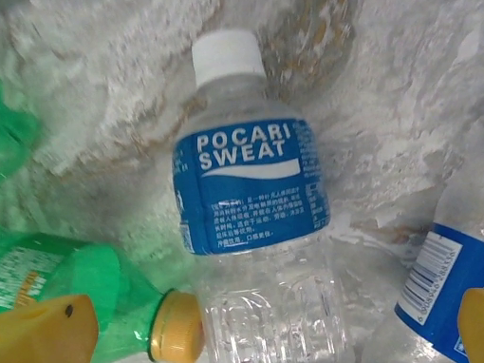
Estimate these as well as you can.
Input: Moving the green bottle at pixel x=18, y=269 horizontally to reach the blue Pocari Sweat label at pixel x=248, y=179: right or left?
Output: right
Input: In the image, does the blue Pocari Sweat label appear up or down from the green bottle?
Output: up
